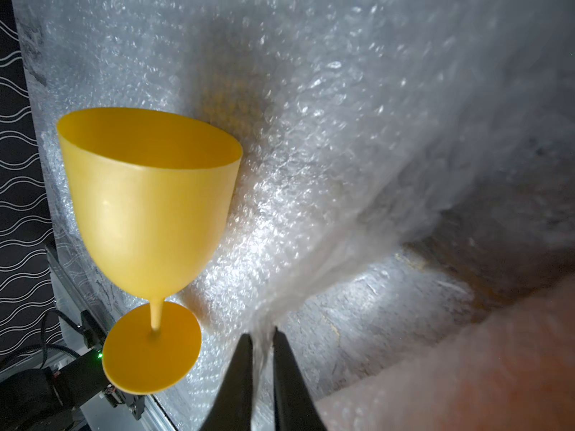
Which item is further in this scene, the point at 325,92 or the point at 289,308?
the point at 289,308

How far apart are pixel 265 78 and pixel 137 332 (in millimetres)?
195

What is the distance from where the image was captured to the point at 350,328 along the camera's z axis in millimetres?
138

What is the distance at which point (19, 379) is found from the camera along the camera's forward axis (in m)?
0.307

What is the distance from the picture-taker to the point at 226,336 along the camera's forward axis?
0.201 m

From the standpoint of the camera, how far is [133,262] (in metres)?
0.116

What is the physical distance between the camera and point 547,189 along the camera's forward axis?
8.7cm

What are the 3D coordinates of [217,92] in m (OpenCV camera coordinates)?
(-0.043, -0.070, 0.144)

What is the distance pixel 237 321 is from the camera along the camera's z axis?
0.189m

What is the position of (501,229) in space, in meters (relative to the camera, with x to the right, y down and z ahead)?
(0.078, 0.005, 0.096)

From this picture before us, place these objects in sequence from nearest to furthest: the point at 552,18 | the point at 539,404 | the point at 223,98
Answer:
the point at 552,18 < the point at 539,404 < the point at 223,98

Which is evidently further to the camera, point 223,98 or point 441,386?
point 223,98

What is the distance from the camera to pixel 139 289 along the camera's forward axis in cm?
13.3

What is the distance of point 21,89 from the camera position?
1.215ft

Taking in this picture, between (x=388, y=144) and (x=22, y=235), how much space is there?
692mm

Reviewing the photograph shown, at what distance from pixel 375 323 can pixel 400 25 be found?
0.408ft

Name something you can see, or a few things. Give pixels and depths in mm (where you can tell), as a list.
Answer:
- glass (150,220)
- bubble wrap (303,167): 128 mm

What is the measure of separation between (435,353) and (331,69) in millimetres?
130
